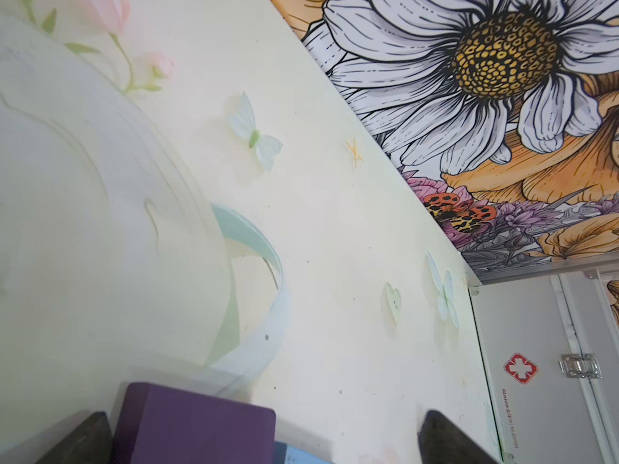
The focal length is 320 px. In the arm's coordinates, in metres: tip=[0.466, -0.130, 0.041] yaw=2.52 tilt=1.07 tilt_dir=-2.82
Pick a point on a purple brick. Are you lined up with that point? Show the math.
Purple brick: pixel (188, 445)
Where the gripper would land if lowered vertically: (220, 422)
Gap right in the image ≈ -0.012 m
Gap up in the image ≈ -0.005 m
Image right, in the arm's axes = (cos(yaw), sin(yaw)) = (cos(2.52), sin(2.52)) = (-0.813, 0.582)
Image up, in the arm's axes = (-sin(yaw), cos(yaw)) = (-0.582, -0.813)
Move = gap right × image right + gap up × image up = -0.012 × (-0.813, 0.582) + (-0.005) × (-0.582, -0.813) = (0.013, -0.003) m
Goal = tip + move = (0.466, -0.130) + (0.013, -0.003) = (0.479, -0.133) m
Distance to move = √(0.013² + (-0.003)²) = 0.013 m
Lined up (within 0.02 m)? 0.013 < 0.02, so yes
